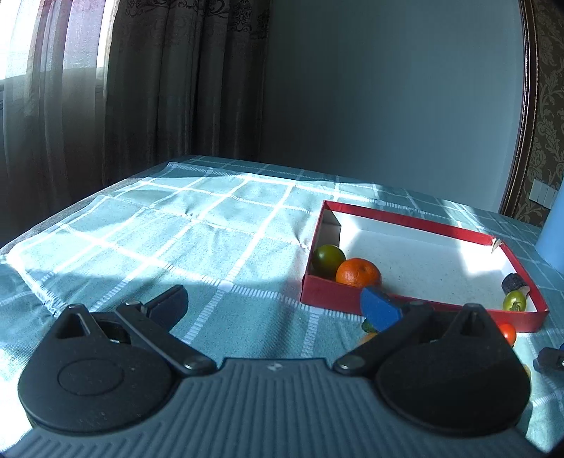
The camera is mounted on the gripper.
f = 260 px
**What's farther from the viewpoint: pixel (x=416, y=72) or pixel (x=282, y=29)?**
pixel (x=282, y=29)

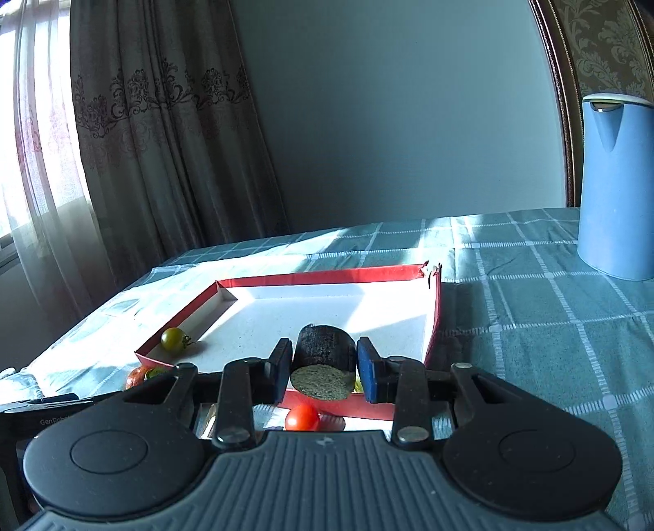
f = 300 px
**What's farther from the viewpoint: pixel (x=316, y=353) or pixel (x=224, y=210)?**
pixel (x=224, y=210)

